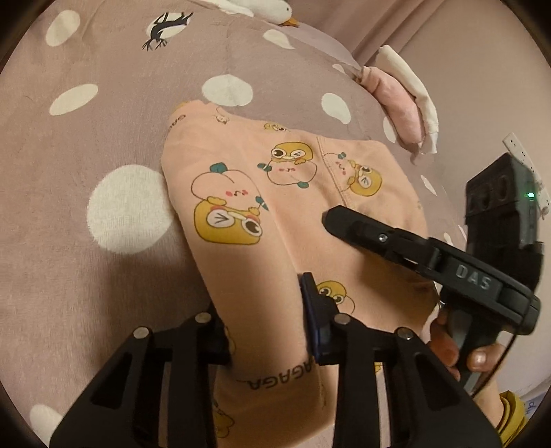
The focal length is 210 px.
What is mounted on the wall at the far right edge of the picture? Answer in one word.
Outlet
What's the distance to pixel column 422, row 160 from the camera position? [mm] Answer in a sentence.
It's about 498 millimetres away.
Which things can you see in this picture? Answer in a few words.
Cartoon-print fabric, polka-dot sheet, black gripper, hand, wall outlet
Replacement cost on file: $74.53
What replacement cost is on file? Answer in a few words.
$74.53
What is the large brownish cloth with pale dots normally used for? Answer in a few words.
Covering a bed
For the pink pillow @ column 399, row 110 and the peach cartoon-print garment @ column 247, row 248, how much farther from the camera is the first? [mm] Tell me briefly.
287 millimetres farther.
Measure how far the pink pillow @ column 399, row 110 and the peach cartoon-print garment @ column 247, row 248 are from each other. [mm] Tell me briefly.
Close to 497 millimetres.
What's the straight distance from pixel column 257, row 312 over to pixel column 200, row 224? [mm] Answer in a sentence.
I get 43 millimetres.
